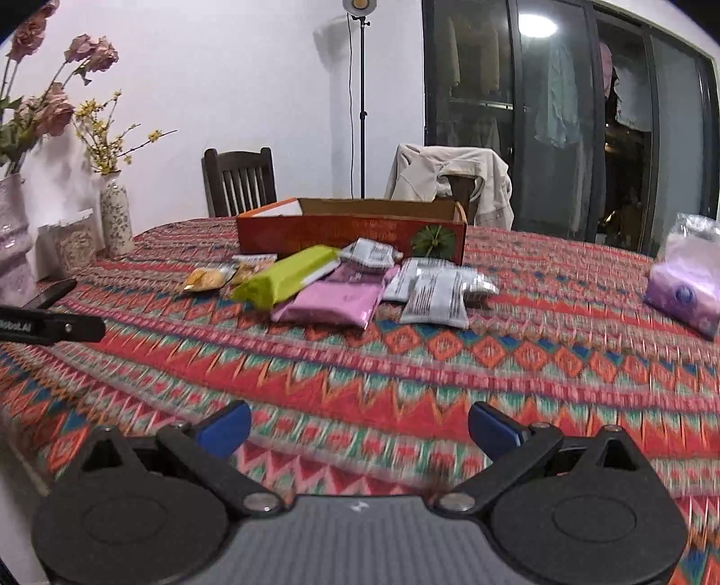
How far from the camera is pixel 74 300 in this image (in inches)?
13.94

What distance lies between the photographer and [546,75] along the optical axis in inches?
60.40

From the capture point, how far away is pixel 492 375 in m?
0.221

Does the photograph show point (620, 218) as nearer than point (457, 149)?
No

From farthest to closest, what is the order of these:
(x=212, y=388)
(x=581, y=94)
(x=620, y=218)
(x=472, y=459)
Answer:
(x=620, y=218), (x=581, y=94), (x=212, y=388), (x=472, y=459)

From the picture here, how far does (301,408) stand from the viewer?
0.194m

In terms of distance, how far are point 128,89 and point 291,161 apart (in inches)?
38.42

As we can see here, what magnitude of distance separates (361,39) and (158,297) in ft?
5.980

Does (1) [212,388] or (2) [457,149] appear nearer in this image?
(1) [212,388]

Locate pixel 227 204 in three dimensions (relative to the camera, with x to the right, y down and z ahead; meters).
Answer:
(-0.459, -0.411, 1.029)

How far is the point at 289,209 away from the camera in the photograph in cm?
58.9

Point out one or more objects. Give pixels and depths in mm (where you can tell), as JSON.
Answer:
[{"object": "green packet", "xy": [288, 276], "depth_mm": 297}, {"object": "open red cardboard box", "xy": [352, 234]}, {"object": "purple tissue pack", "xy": [683, 299]}, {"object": "speckled vase", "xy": [115, 217], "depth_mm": 533}]

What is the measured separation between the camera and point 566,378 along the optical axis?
0.212m

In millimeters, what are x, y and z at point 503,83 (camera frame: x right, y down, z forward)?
(886, -1511, 1540)

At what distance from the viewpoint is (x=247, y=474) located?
14.7 centimetres

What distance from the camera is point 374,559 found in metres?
0.042

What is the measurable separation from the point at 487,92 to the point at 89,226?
214.1 centimetres

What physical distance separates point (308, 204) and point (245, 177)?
2.156 feet
